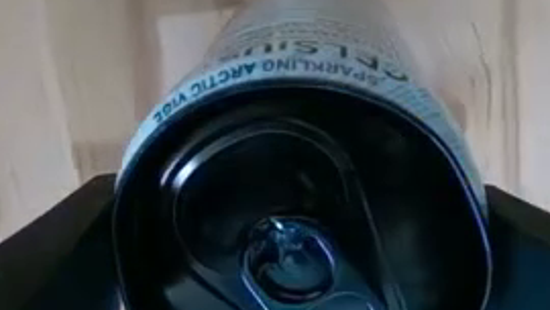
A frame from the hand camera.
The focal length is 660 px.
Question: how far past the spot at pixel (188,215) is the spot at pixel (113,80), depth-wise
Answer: 16.9 cm

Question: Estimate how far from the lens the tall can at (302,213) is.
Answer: 9.2 cm

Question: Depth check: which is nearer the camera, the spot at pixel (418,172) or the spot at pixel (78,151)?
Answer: the spot at pixel (418,172)

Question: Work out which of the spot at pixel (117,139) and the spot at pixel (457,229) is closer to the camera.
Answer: the spot at pixel (457,229)

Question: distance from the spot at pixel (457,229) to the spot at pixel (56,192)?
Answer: 22.5 cm

